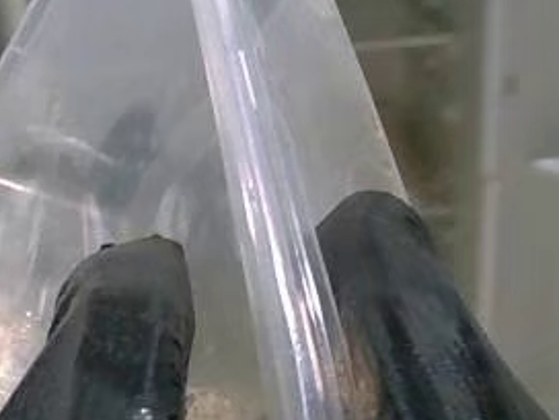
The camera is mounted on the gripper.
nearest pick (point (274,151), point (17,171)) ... point (274,151)
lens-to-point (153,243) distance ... 84 mm
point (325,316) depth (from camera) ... 80 mm
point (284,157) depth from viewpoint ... 92 mm
